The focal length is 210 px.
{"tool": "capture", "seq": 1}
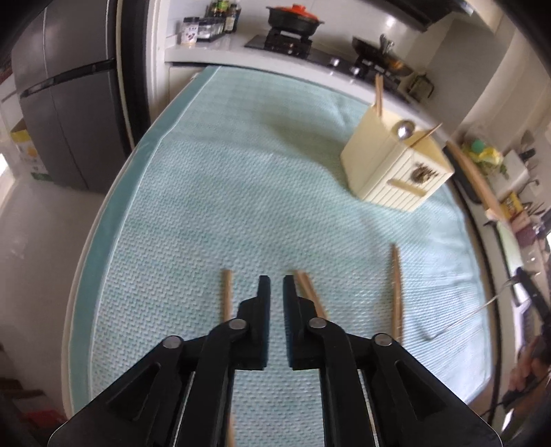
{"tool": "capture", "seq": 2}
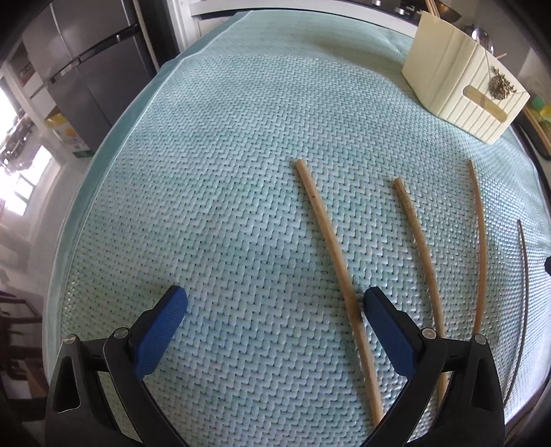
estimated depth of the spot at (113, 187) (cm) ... 14
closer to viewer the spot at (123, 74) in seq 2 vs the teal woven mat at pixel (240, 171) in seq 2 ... teal woven mat at pixel (240, 171) in seq 2
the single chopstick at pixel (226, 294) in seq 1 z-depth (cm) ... 21
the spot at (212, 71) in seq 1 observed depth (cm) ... 48
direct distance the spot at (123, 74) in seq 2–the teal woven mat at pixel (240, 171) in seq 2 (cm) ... 89
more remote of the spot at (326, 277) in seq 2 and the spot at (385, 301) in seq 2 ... spot at (326, 277) in seq 2
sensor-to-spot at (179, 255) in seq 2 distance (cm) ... 12
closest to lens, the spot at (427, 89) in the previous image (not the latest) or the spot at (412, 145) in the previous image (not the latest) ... spot at (412, 145) in the previous image (not the latest)
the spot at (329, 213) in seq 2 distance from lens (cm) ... 13
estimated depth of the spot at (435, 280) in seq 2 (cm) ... 11
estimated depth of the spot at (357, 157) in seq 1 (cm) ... 32
